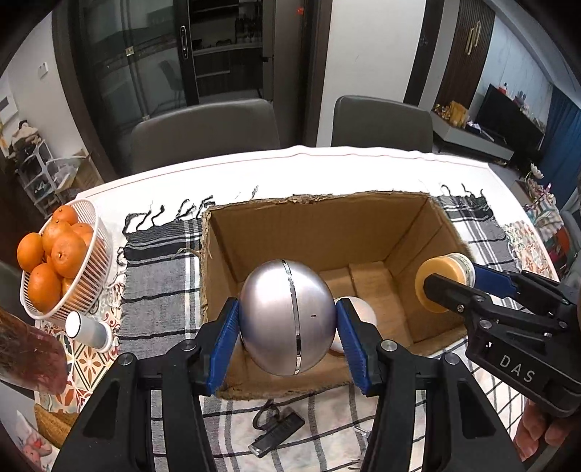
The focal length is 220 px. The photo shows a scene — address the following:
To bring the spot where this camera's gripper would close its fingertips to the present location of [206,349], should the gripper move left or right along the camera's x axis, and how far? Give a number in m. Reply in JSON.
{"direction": "left", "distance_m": 0.031}

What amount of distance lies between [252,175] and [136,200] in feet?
0.864

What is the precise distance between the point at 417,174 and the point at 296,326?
549mm

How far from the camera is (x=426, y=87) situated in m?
1.831

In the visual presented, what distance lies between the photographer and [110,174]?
3.962 feet

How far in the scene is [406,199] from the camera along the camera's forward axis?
0.205 metres

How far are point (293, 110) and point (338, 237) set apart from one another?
1.468m

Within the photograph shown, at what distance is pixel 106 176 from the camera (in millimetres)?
1179

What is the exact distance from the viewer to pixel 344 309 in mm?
107

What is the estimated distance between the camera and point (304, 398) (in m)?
0.224

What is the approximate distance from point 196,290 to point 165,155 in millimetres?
366

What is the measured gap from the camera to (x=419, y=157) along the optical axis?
1.720ft

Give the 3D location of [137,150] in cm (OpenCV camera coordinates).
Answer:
(-36.7, -23.7, 41.8)

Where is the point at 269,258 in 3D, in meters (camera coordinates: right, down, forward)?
(-0.021, 0.014, 0.256)

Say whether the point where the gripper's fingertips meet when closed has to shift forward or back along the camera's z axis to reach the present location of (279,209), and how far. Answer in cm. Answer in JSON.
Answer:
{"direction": "forward", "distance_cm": 6.0}

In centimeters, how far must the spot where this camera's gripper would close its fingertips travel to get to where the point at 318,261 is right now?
15.9

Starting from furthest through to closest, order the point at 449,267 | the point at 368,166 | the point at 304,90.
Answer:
the point at 304,90
the point at 368,166
the point at 449,267

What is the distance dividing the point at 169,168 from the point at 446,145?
8.975ft

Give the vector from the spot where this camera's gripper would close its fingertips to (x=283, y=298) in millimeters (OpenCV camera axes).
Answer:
(-2, -11, -28)

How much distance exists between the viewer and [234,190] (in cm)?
40.9

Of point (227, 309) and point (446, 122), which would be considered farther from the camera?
point (446, 122)

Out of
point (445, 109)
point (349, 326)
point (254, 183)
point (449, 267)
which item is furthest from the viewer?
point (445, 109)

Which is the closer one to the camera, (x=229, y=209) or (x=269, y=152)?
(x=229, y=209)

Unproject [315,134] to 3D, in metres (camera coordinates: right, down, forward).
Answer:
(0.177, -0.735, 1.329)

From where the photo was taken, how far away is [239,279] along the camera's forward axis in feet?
0.937

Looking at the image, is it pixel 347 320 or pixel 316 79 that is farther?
pixel 316 79

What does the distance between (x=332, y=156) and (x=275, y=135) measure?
0.143 m
